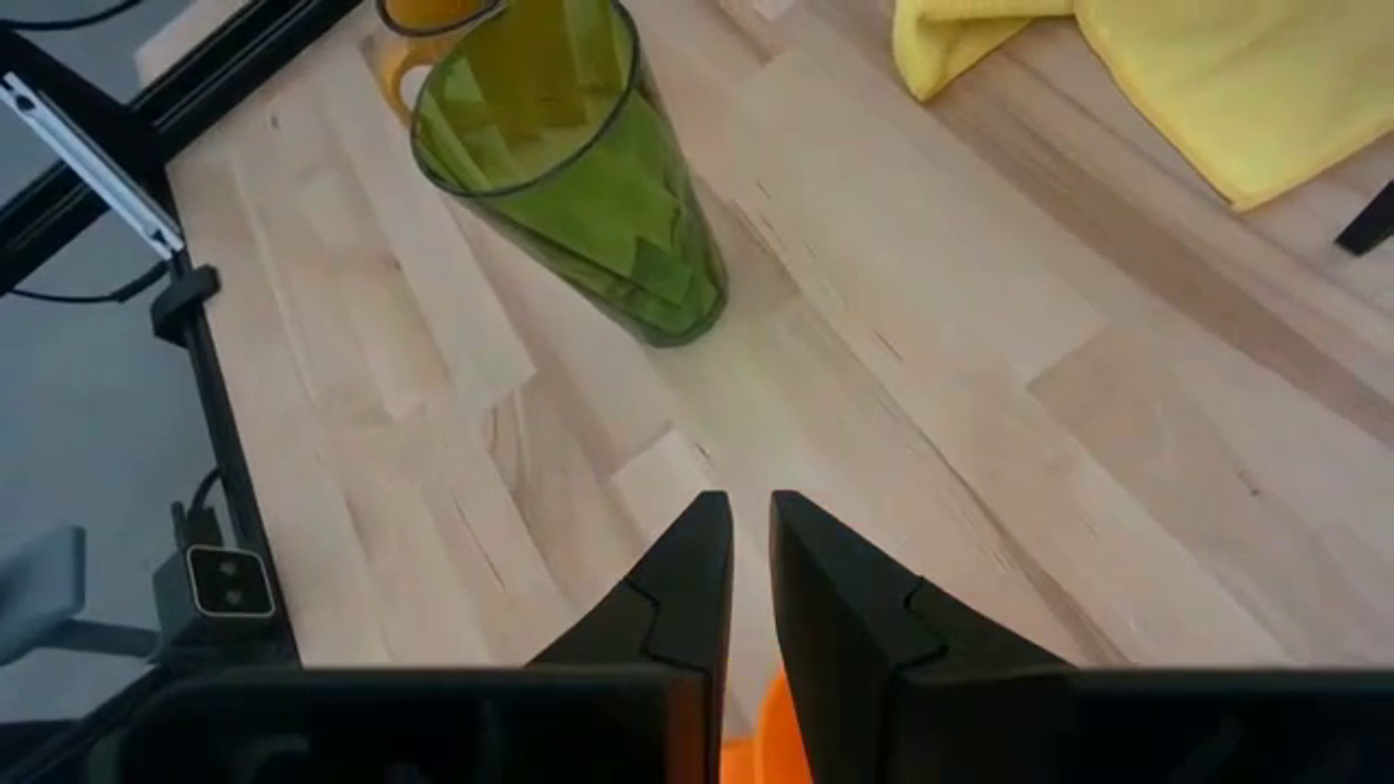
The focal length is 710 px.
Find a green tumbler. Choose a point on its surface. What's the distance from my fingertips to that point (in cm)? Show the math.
Where the fingertips would meet: at (760, 517), depth ≈ 10.9 cm
Green tumbler: at (545, 140), depth ≈ 30.1 cm
Ahead = object depth - fingertip depth = 30.1 - 10.9 = 19.2 cm
Right of the fingertips ≈ -7.3 cm
Down from the fingertips ≈ -12.8 cm
Distance = sqrt(ahead^2 + right^2 + down^2) = sqrt(19.2^2 + (-7.3)^2 + (-12.8)^2) = 24.2 cm
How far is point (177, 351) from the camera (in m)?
0.504
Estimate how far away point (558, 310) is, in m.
0.405
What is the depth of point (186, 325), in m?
0.508
